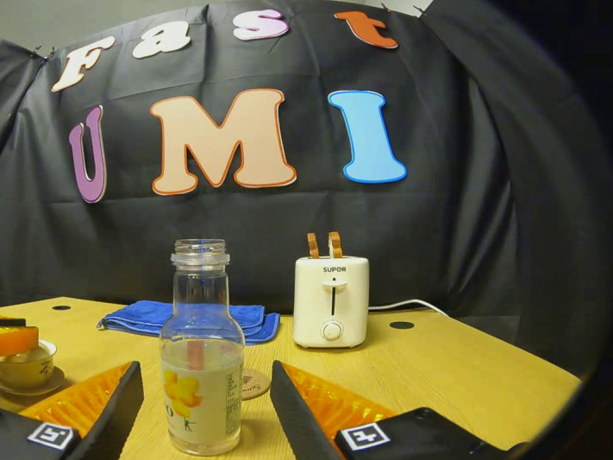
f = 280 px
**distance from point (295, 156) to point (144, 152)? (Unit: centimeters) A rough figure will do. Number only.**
39

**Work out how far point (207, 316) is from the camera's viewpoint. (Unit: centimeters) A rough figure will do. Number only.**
15

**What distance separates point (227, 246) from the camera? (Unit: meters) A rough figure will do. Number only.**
0.61

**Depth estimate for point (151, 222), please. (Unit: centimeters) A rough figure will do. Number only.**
60

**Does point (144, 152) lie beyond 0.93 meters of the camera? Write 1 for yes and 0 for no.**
0

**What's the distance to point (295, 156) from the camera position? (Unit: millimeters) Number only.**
620

